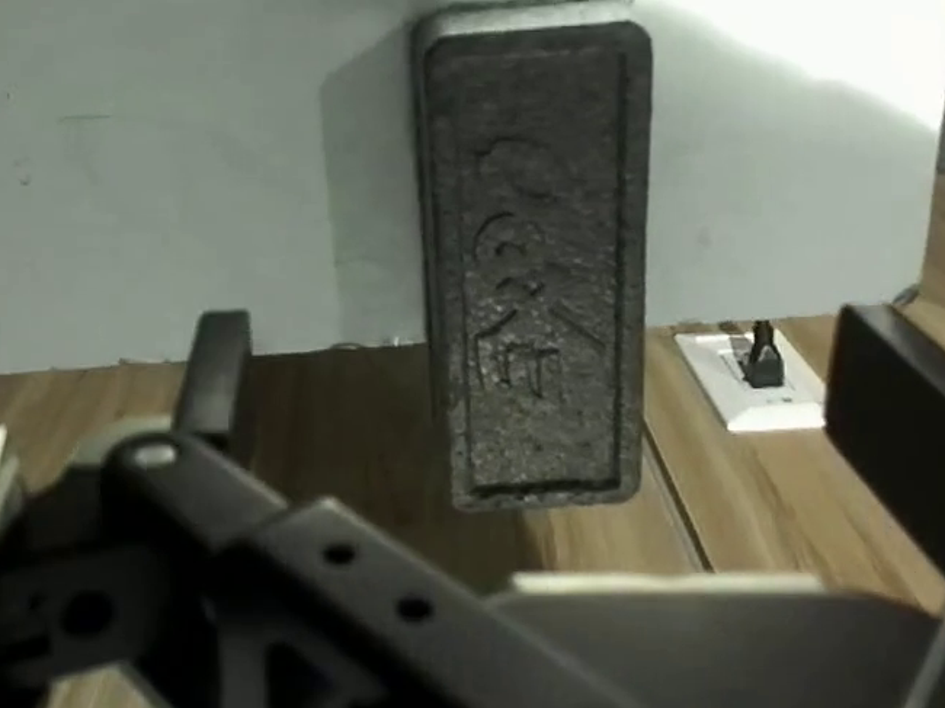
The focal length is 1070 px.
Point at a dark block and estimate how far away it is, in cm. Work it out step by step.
Location: (538, 265)
Edge pixels: (532, 5), (532, 508)
Apparent size = 508 − 5 = 503 px
True size ≈ 12.4 cm
Depth = focal length × true size ÷ apparent size = 1070 × 12.4 ÷ 503 = 26.4 cm
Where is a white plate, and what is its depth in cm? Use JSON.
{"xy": [124, 119], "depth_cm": 26.7}
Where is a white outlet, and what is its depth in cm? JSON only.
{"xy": [763, 409], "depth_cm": 76.2}
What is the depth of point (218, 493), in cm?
10.4
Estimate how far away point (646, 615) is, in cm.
9.3
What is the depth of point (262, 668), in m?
0.097
